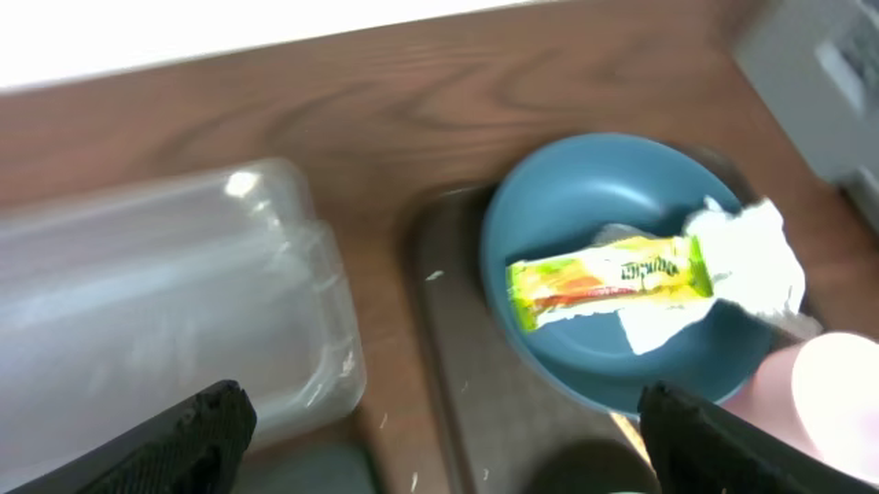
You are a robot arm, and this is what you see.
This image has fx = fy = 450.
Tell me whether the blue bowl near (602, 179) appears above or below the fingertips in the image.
above
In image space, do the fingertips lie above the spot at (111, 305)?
no
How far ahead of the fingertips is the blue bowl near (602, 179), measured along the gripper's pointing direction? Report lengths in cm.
27.7
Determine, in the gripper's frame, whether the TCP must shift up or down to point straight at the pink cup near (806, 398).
down
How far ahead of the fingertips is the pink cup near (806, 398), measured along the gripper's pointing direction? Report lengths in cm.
10.7
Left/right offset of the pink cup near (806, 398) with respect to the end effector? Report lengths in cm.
right 19.6
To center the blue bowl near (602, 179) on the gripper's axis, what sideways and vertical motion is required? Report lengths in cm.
right 12.9 and down 3.6
